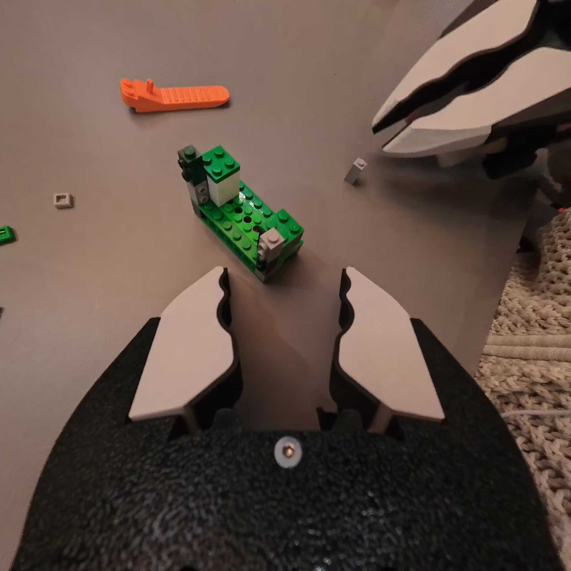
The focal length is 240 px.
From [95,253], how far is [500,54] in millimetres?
254

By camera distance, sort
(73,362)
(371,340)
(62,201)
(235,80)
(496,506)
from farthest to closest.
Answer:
(235,80), (62,201), (73,362), (371,340), (496,506)

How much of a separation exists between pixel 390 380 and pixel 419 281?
12.4cm

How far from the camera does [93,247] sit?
0.136 meters

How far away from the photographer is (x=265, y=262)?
12.0 centimetres

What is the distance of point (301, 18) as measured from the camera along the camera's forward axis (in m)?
0.239

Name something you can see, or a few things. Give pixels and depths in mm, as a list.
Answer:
- knitted rug (531, 340): 146 mm
- orange brick separator (173, 95): 172 mm
- green lego build (244, 213): 142 mm

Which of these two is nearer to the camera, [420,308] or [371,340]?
[371,340]

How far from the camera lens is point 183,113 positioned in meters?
0.177

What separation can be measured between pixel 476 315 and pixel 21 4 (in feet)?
1.331

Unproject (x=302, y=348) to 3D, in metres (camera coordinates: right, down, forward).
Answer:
(0.010, 0.037, 0.141)

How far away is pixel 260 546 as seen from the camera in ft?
0.126

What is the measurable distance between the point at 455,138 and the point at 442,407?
5.95 inches

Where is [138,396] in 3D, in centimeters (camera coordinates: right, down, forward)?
(-3.9, 2.9, 6.4)

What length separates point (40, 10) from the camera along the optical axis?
0.181m

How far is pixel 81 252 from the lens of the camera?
13.4 centimetres

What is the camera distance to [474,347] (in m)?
0.162

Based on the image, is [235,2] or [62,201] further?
[235,2]
